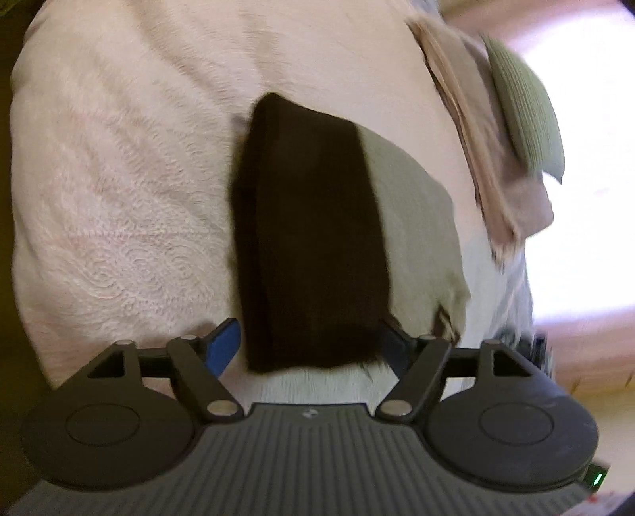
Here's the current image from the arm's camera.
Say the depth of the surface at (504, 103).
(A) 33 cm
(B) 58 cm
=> B
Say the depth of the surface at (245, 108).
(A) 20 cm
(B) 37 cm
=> A
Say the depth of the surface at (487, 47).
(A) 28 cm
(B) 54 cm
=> B
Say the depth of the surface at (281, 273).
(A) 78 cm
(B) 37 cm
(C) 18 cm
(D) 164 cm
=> C
